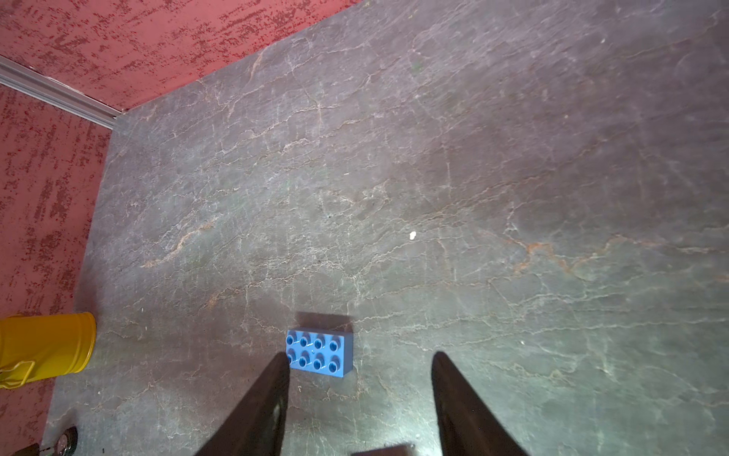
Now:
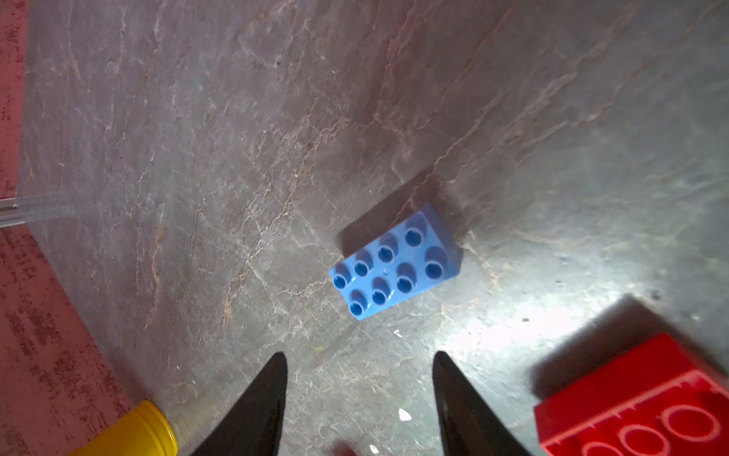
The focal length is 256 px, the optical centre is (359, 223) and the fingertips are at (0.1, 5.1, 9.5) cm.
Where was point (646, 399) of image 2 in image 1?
out of view
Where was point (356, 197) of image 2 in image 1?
[324, 303]
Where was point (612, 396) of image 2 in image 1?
out of view
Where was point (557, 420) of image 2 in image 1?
out of view
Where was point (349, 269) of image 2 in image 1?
[297, 337]
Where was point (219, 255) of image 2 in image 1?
[232, 268]
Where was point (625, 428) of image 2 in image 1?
out of view
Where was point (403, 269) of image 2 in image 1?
[319, 356]
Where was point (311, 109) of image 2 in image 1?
[330, 248]
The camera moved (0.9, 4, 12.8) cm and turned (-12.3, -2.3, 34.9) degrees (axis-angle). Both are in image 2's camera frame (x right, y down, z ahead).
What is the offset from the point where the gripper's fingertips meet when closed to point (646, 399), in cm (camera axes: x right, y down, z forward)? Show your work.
In image 1: out of view, so can't triangulate
Depth ≈ 9.6 cm
Right of the camera ≈ 10.8 cm
Down from the camera ≈ 6.2 cm
Offset = (right, down, depth) - fingertips = (10.8, 6.2, 9.6) - (0.1, 5.1, 9.5) = (10.7, 1.1, 0.1) cm
Would closing now pinch that exact spot? no
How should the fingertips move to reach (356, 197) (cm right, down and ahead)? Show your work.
In image 1: (324, 303)
Lens distortion: small, but non-square pixels can throw off triangulation
Depth ≈ 14.6 cm
Right of the camera = (x - centre x) × depth / focal length = (356 - 359) × 14.6 / 256 = -0.2 cm
Down from the camera = (y - centre y) × depth / focal length = (197 - 223) × 14.6 / 256 = -1.5 cm
Offset = (right, down, depth) - fingertips = (-0.2, -1.5, 14.6) - (0.1, 5.1, 9.5) = (-0.3, -6.6, 5.1) cm
Would closing now pinch that exact spot? no
